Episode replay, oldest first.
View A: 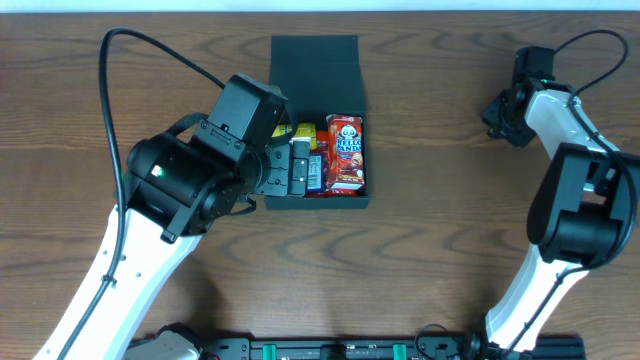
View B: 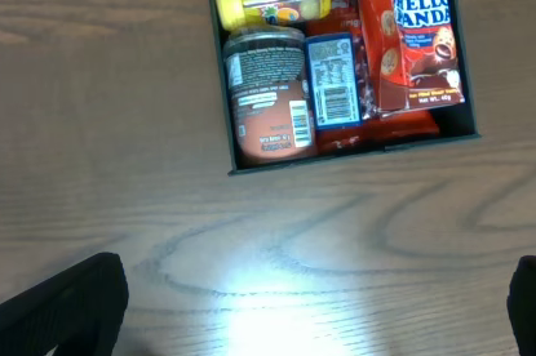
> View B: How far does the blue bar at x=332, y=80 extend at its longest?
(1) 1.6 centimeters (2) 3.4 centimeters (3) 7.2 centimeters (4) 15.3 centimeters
(3)
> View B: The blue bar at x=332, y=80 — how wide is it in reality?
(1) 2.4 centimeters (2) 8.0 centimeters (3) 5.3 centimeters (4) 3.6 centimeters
(4)
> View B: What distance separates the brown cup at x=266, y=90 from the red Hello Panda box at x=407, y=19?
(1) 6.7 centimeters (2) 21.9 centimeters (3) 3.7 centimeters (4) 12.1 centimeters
(4)
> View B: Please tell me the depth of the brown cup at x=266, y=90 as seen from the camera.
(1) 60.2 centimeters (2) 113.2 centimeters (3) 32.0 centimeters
(3)
